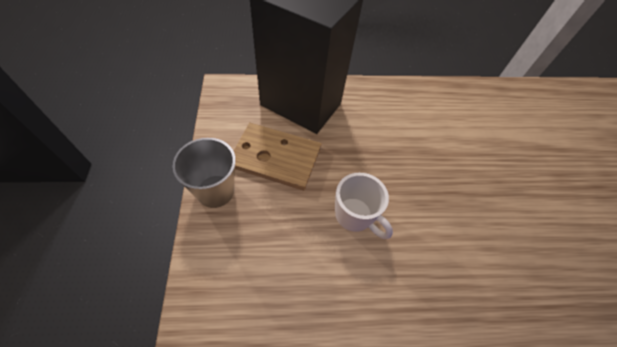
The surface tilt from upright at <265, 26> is 0°.
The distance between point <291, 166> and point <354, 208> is 5 inches.
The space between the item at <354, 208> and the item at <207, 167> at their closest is 6 inches.
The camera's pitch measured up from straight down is 32°.
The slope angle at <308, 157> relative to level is 1°.
